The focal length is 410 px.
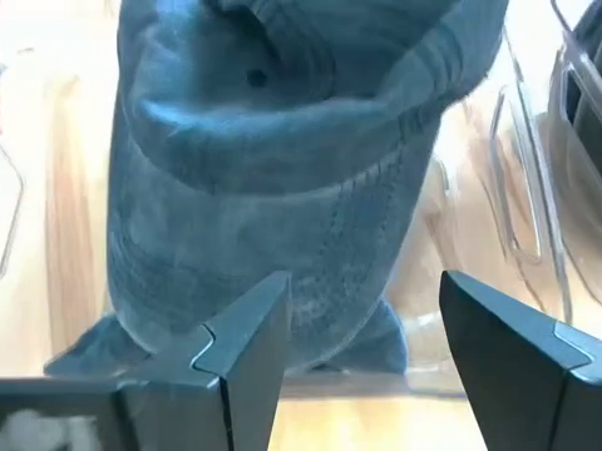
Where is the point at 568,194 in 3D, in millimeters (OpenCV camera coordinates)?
(169, -19, 241)

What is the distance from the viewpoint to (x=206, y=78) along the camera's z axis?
0.553 feet

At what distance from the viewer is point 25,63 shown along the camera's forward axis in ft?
1.28

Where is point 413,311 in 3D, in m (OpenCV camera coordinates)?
(0.068, 0.052, 0.241)

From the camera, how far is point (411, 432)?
218 mm

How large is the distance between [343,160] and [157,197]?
3.19 inches

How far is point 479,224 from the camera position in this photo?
25.0 cm

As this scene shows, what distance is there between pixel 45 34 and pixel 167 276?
343mm

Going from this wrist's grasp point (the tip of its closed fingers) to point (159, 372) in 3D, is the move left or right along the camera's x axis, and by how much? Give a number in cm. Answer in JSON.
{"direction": "left", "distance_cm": 4.0}

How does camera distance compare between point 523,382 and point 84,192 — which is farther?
point 84,192

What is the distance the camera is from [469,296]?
0.279 ft

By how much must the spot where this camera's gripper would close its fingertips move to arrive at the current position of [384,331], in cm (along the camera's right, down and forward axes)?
(2.5, 3.9, 11.0)

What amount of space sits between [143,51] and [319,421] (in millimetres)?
207

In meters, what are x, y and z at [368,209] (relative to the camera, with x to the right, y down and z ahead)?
(0.027, -0.006, 0.161)

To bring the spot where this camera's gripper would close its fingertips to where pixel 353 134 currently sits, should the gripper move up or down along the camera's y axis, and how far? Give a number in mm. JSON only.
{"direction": "up", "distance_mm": 50}

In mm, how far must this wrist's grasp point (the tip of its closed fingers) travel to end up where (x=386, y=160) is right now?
62

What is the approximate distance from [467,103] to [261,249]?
0.20 metres

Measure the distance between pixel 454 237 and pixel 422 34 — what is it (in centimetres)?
15.4

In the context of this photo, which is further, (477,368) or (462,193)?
(462,193)

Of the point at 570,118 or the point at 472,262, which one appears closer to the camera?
the point at 570,118

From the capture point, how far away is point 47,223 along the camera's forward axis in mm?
322

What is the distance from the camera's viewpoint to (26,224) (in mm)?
325

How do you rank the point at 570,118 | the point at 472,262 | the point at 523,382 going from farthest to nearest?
the point at 472,262 > the point at 570,118 > the point at 523,382

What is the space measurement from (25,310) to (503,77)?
1.243 ft

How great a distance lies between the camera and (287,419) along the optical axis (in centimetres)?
23.5

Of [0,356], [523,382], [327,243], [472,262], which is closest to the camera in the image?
[523,382]

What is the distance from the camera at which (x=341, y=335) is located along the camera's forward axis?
17.9cm
